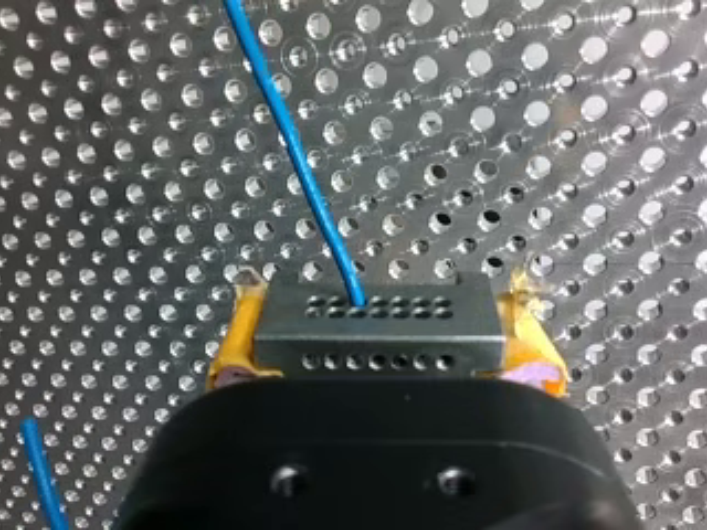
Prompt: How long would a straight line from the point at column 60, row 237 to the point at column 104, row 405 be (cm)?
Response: 9.6 centimeters.

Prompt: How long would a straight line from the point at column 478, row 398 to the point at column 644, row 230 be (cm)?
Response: 19.1 centimeters.

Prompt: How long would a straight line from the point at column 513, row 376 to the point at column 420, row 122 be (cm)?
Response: 16.0 centimeters.

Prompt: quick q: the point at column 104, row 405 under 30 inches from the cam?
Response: Yes.

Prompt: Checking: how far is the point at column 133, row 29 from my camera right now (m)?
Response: 0.275 meters.

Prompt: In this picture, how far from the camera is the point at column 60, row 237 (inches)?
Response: 12.8 inches.

